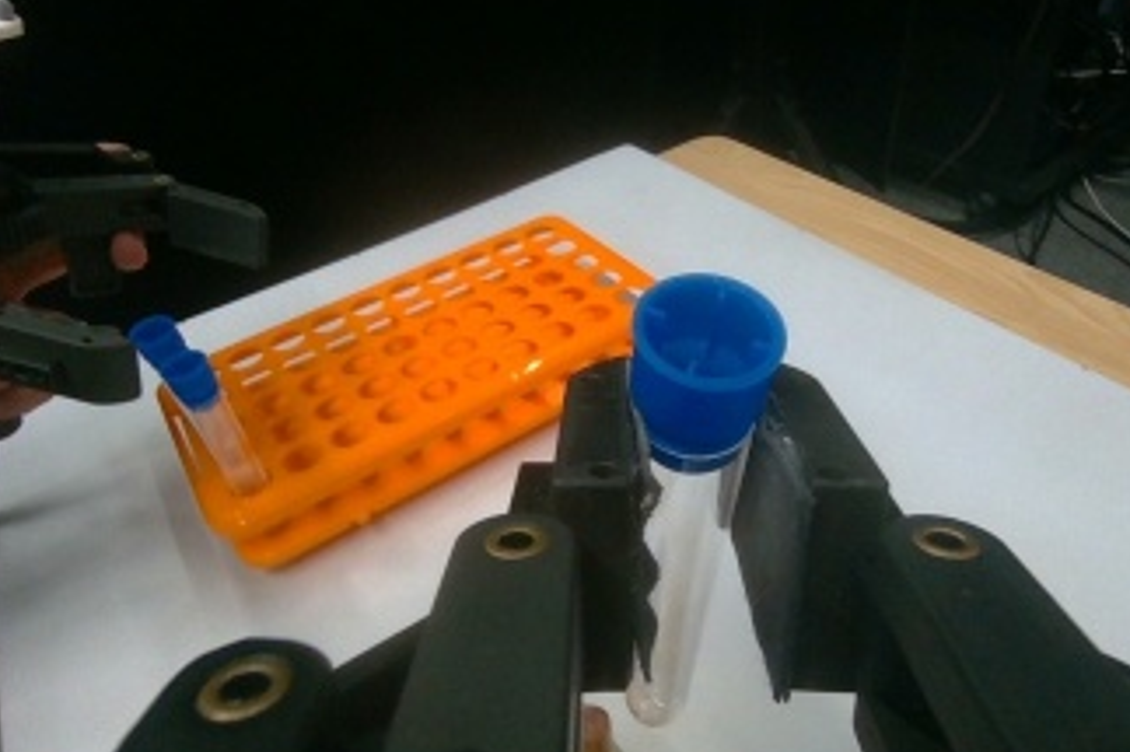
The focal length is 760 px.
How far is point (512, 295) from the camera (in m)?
0.418
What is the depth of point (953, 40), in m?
1.389
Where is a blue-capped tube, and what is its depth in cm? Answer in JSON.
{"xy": [708, 323], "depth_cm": 7.2}
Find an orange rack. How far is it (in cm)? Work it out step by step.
Location: (383, 389)
Edges: (193, 486), (631, 267)
Size in pixels = sqrt((631 - 193)^2 + (486 - 267)^2) = 490 px
Actual size ≈ 23.8 cm
Depth = focal length * actual size / size in pixels = 760 * 23.8 / 490 = 36.9 cm
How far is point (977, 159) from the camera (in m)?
1.520
